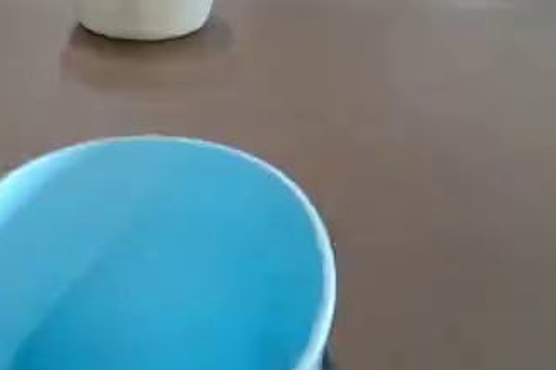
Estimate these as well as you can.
end effector tip to the light-blue cup at (130, 306) distance = 0.012 m
